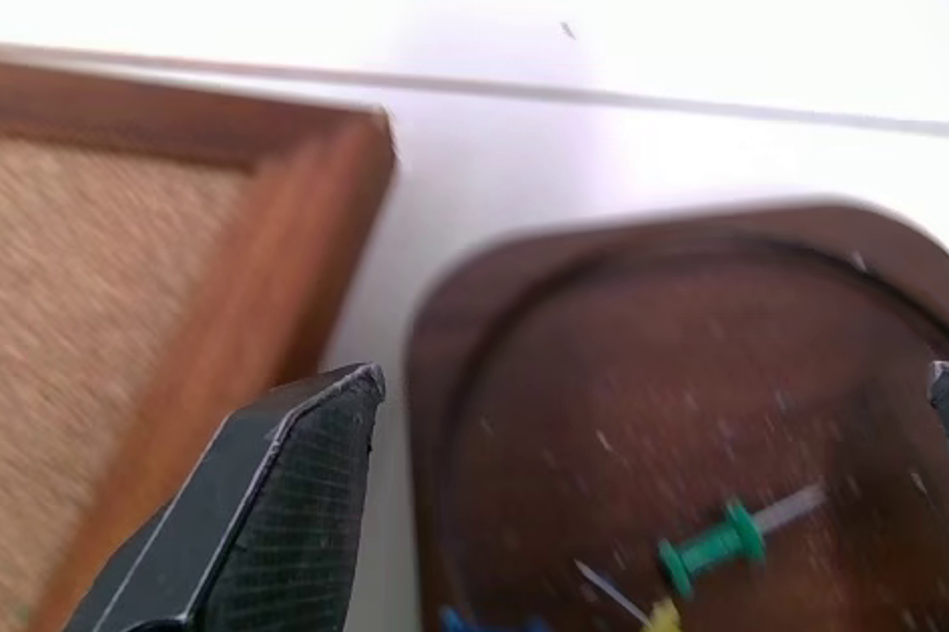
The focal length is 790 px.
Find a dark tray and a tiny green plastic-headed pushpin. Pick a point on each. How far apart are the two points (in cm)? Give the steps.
Dark tray: pixel (614, 380), depth ≈ 13.4 cm
Tiny green plastic-headed pushpin: pixel (739, 536), depth ≈ 12.0 cm
Difference across the image ≈ 2.9 cm
Depth difference = 13.4 − 12.0 = 1.4 cm
Straight-line distance = √(difference across the image² + depth difference²) = √(2.9² + 1.4²) = 3.2 cm
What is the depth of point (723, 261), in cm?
14.5
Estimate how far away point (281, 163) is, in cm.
14.2
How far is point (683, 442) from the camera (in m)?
0.13
